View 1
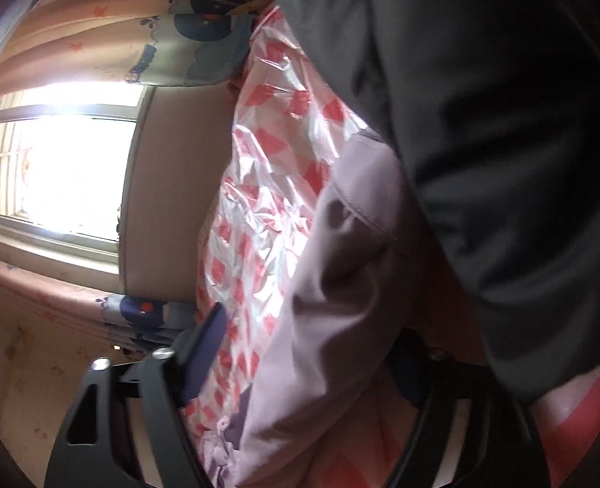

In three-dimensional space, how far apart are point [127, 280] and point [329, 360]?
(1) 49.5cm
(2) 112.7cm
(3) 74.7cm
2
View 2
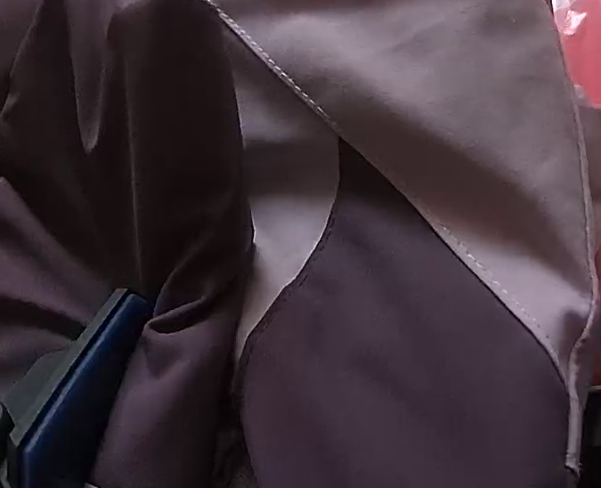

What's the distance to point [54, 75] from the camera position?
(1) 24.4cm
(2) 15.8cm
2
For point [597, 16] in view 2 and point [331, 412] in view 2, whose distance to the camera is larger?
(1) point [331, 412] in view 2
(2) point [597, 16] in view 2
2
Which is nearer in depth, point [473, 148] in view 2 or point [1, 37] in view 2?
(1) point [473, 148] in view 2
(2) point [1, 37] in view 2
1
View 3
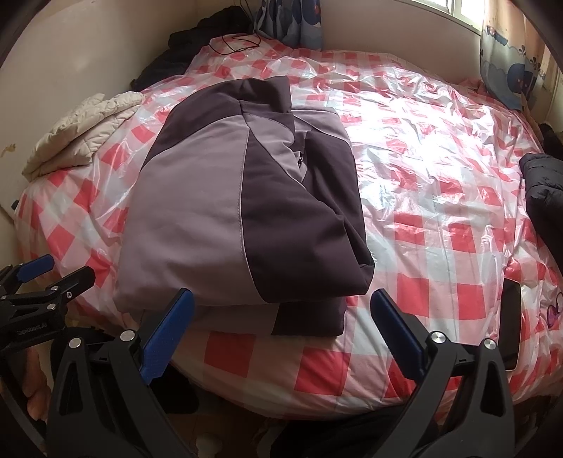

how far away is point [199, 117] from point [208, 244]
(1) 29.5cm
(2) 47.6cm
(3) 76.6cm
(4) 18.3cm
4
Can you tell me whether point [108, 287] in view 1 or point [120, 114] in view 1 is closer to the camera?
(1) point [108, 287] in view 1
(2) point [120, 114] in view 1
2
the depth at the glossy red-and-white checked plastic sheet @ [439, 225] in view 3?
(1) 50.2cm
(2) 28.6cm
2
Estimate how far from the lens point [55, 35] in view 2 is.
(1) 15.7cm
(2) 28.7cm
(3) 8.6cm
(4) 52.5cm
1
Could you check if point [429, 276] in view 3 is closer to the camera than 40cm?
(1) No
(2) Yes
2
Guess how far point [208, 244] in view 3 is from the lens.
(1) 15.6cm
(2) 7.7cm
1
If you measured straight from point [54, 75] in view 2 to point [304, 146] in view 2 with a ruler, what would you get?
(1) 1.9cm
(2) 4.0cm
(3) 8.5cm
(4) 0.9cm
3
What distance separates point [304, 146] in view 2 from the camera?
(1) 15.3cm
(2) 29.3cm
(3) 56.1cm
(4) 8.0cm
1
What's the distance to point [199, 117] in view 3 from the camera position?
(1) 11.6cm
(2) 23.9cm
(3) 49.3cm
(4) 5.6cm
2
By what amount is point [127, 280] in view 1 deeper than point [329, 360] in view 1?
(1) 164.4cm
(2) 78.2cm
2
